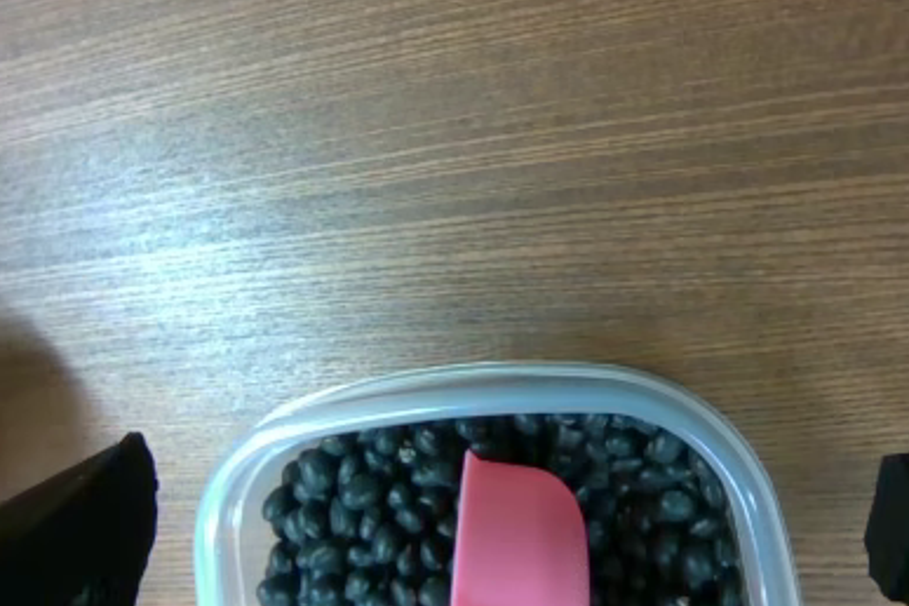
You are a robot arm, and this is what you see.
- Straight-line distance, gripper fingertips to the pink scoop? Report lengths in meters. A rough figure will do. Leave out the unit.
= 0.11
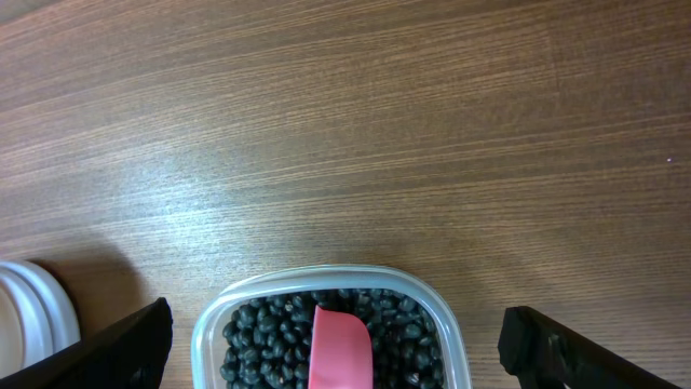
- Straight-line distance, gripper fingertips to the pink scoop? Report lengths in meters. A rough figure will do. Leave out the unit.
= 0.11
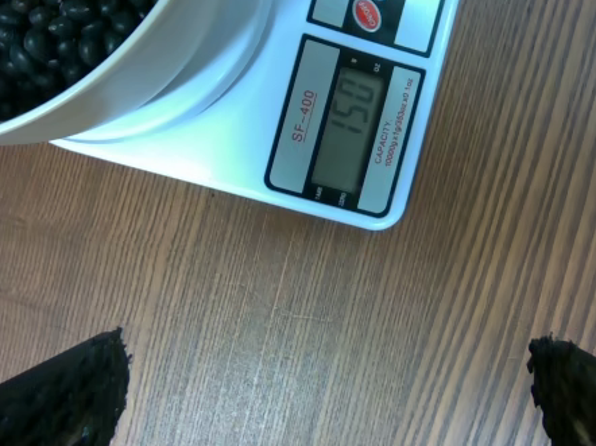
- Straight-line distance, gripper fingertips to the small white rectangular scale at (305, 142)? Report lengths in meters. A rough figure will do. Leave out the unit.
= 0.11
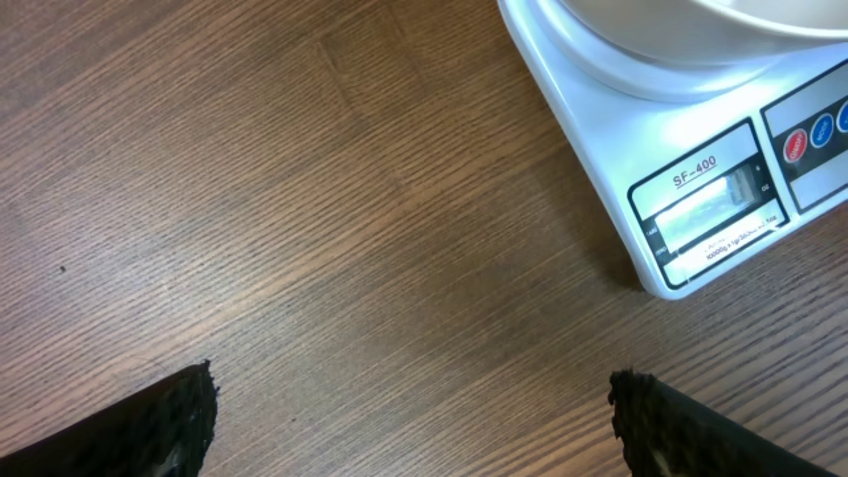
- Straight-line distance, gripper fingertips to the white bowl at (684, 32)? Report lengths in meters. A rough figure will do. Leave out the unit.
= 0.12
